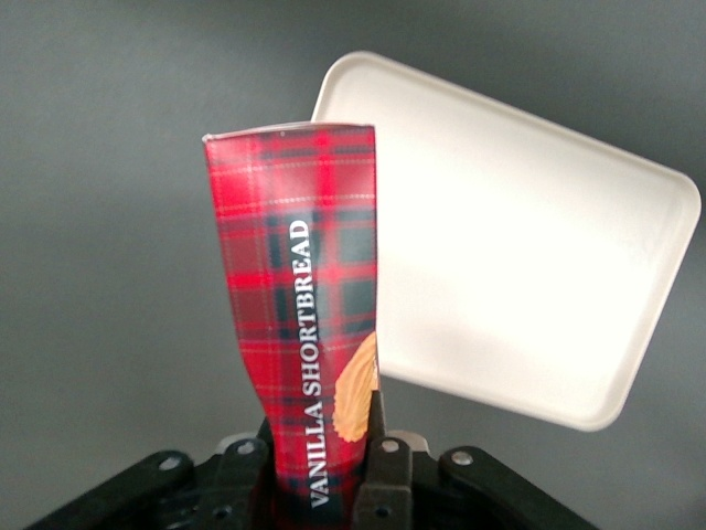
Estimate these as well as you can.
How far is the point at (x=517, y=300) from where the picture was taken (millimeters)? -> Roughly 418mm.
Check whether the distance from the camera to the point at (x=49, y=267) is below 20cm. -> no
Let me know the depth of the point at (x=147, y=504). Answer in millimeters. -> 98mm or so.
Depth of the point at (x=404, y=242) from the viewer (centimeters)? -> Depth: 39.9cm.
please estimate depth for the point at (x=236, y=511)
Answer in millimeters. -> It's roughly 85mm from the lens.
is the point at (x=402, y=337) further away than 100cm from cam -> no
